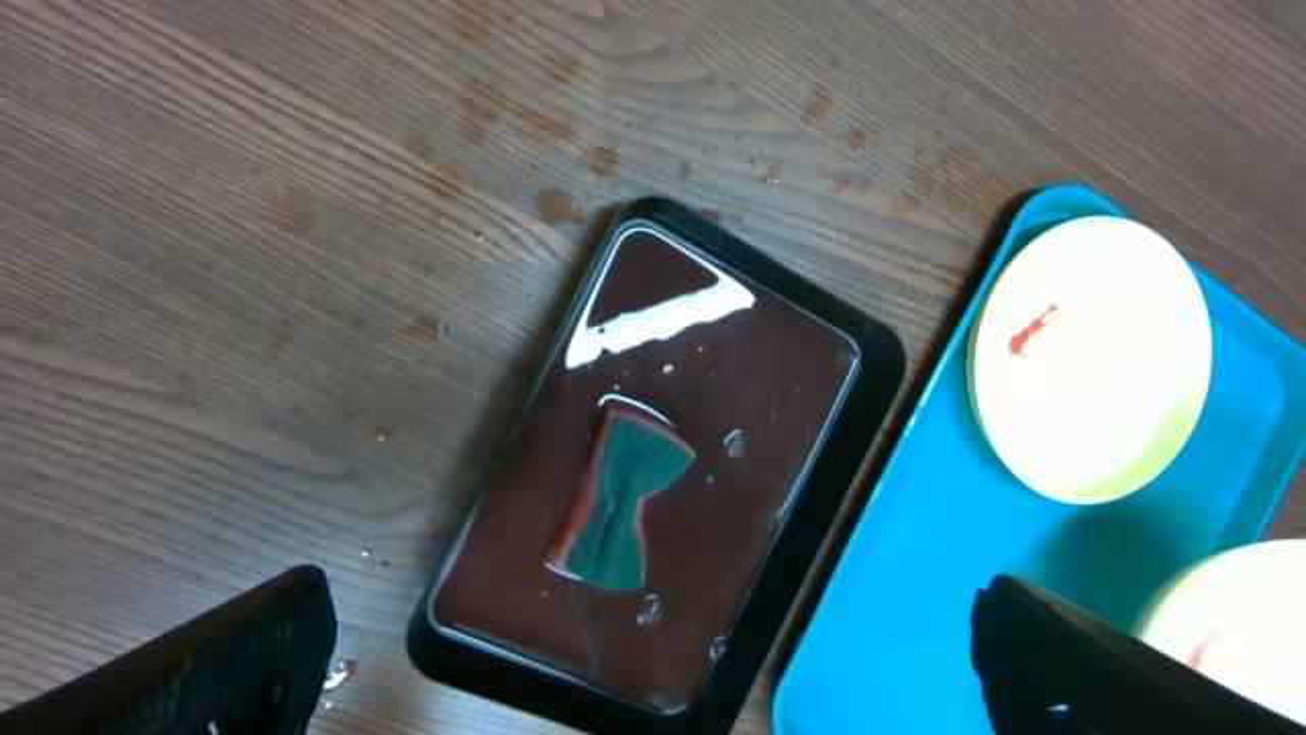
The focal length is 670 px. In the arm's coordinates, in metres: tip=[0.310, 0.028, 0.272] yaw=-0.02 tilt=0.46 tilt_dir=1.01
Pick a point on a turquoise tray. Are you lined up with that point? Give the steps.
Turquoise tray: at (953, 527)
Where the gripper would land: (529, 398)
Error right in the image: about 0.274 m
Error up in the image: about -0.092 m
Image right, in the arm's axes = (cos(yaw), sin(yaw)) = (cos(-0.02), sin(-0.02)) = (1.000, -0.020)
Image up, in the arm's axes = (-sin(yaw), cos(yaw)) = (0.020, 1.000)
Move = error right * image right + error up * image up = 0.274 * (1.000, -0.020) + (-0.092) * (0.020, 1.000) = (0.272, -0.097) m
Target = tip + move = (0.310, 0.028) + (0.272, -0.097) = (0.582, -0.069) m
Distance to move = sqrt(0.272^2 + (-0.097)^2) = 0.289 m
Lined up (within 0.02 m)? 0.289 >= 0.02, so no
